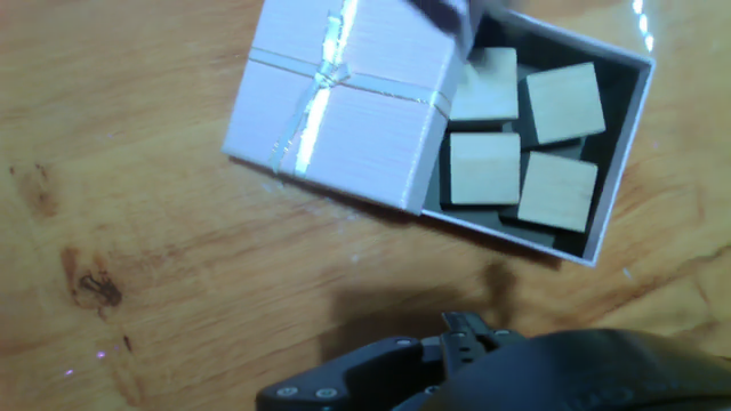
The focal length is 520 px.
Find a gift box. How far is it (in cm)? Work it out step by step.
Location: (340, 123)
Edges: (251, 49), (625, 162)
Apparent span = sqrt((625 - 251)**2 + (162 - 49)**2) = 391 px
Actual span ~ 27.2 cm
Depth = focal length * actual span / apparent span = 520 * 27.2 / 391 = 36.2 cm
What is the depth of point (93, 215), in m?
0.399
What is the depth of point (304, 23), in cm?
35.0
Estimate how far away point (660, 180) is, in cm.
43.5
